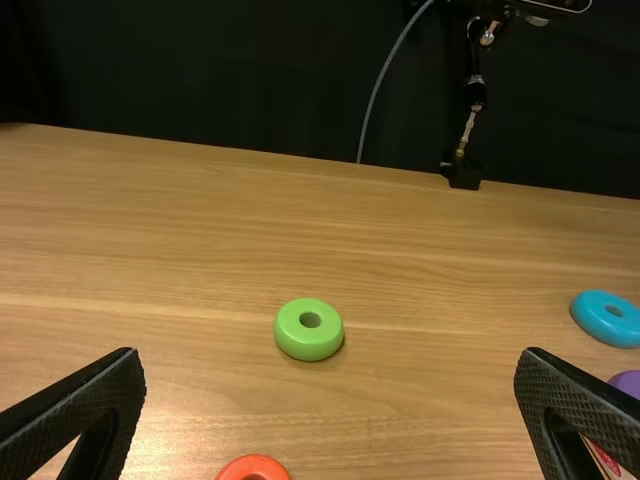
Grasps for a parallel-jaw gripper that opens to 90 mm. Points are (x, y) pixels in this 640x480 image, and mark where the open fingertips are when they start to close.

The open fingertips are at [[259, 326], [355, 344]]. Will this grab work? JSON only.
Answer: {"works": true}

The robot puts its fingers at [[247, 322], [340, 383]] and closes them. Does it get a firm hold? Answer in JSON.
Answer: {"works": false, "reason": "slips"}

